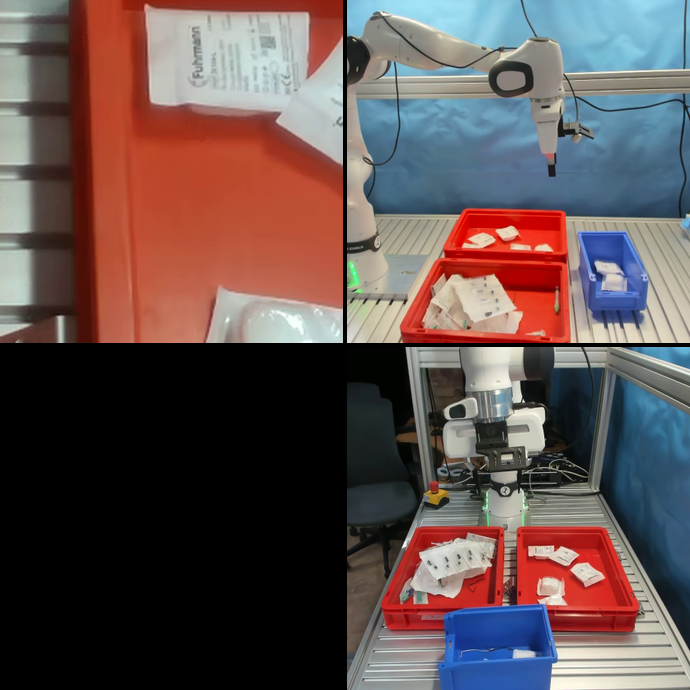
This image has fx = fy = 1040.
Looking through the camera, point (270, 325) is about 0.476 metres away.
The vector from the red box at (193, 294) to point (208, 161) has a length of 0.077 metres.
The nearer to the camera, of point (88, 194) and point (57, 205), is point (88, 194).
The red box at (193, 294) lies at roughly 0.508 metres from the camera.
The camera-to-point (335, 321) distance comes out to 0.489 metres.
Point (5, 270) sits 0.499 metres from the camera.
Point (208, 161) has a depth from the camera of 0.549 metres.
